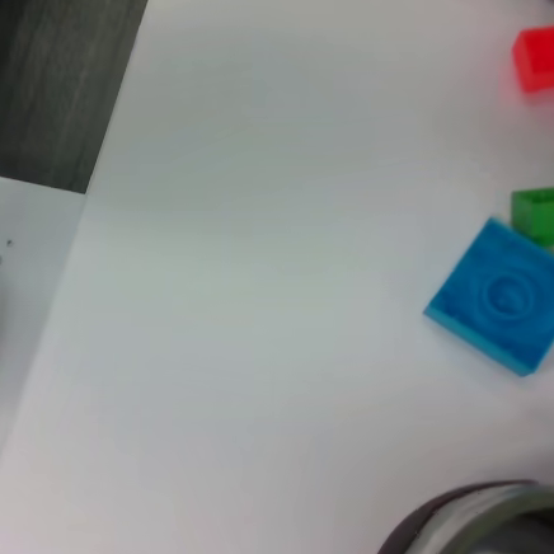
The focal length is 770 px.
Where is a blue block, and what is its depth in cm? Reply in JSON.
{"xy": [510, 294], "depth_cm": 21.3}
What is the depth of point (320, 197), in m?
0.238
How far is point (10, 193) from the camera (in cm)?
73.6
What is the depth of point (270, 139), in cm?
24.6
